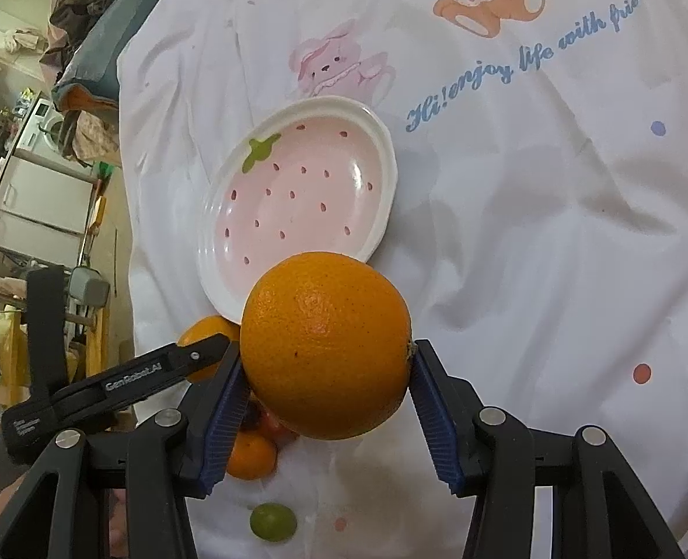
For the plate at (298, 202) versus the white cloth at (549, 248), closer to the camera is the white cloth.
Out of the point at (217, 135) and the point at (528, 343), the one further from the camera is the point at (217, 135).
From the camera's viewpoint, the farther of the point at (26, 220) and the point at (483, 52) is the point at (26, 220).
Of the point at (128, 331) and the point at (310, 337), the more distant from the viewpoint is the point at (128, 331).
